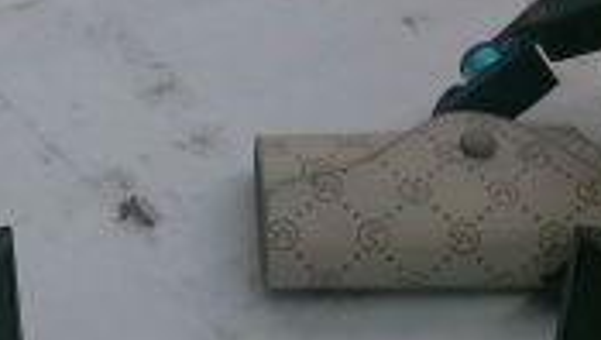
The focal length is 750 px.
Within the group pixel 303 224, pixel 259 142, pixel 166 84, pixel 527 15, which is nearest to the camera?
pixel 303 224

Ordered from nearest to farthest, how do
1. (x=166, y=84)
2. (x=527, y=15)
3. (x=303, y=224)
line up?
(x=303, y=224)
(x=527, y=15)
(x=166, y=84)

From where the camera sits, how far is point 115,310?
0.206 m

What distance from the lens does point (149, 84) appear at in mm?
299

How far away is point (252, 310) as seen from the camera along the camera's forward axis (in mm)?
210

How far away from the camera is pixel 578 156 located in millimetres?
225

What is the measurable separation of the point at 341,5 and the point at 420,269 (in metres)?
0.184

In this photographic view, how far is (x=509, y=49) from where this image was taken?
267 mm

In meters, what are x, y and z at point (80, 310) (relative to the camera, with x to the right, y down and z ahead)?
(-0.063, 0.040, 0.205)

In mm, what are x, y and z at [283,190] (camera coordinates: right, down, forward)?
(-5, 6, 208)

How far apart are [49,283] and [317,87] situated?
13.7 centimetres

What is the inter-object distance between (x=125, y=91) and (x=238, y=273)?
108mm

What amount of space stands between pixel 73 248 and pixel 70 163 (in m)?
0.043

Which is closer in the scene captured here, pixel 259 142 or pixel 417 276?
pixel 417 276

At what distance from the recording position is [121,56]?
1.028ft

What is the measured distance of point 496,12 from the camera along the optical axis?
14.21 inches

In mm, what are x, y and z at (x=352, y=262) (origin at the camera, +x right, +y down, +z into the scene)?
(13, 25, 203)

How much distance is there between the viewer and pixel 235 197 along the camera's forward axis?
248 millimetres

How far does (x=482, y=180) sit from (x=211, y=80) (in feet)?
0.424

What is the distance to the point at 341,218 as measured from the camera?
0.203 meters

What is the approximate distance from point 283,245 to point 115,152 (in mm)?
91

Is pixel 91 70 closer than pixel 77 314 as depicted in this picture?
No

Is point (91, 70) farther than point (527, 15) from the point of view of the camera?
Yes
